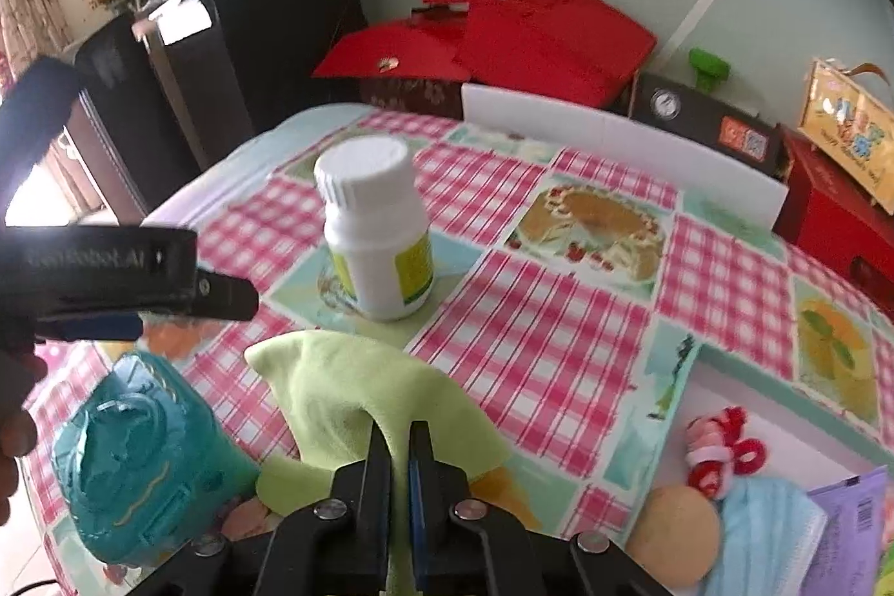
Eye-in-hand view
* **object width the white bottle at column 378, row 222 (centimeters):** 5.7
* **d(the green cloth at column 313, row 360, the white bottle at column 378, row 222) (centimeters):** 8.2
